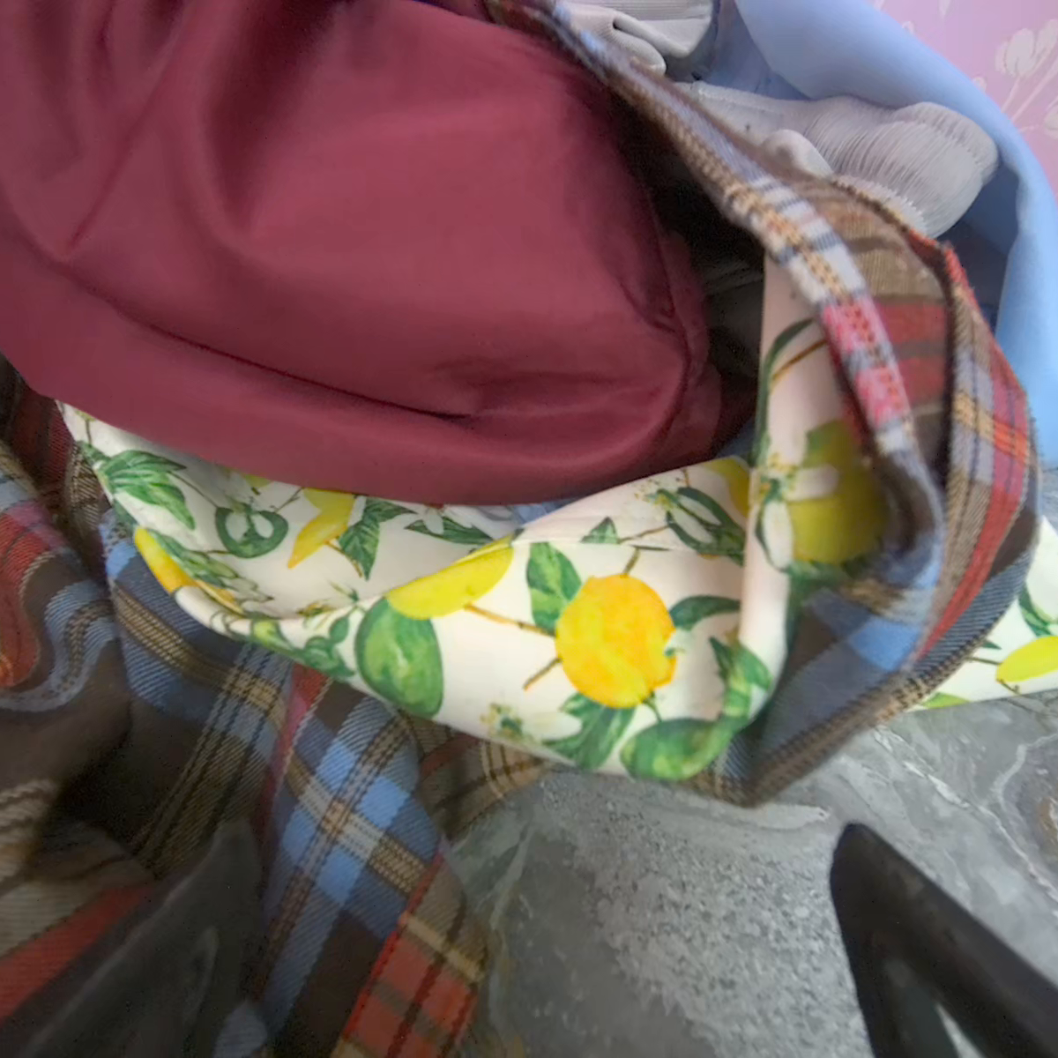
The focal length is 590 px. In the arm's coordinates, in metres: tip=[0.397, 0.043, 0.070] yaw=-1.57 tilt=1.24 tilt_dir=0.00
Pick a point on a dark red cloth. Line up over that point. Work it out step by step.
Dark red cloth: at (294, 229)
Spot straight below the gripper: (536, 948)
Gap right in the picture ~ -0.048 m
Gap up in the picture ~ 0.090 m
Picture right, in the arm's axes = (cos(yaw), sin(yaw)) = (cos(-1.57), sin(-1.57)) = (0.001, -1.000)
Picture up, in the arm's axes = (-sin(yaw), cos(yaw)) = (1.000, 0.001)
Move = gap right * picture right + gap up * picture up = -0.048 * (0.001, -1.000) + 0.090 * (1.000, 0.001) = (0.090, 0.048) m
Target = tip + move = (0.397, 0.043) + (0.090, 0.048) = (0.487, 0.091) m
Distance to move = sqrt(0.090**2 + 0.048**2) = 0.102 m
Already lined up (within 0.02 m)? 0.102 >= 0.02, so no
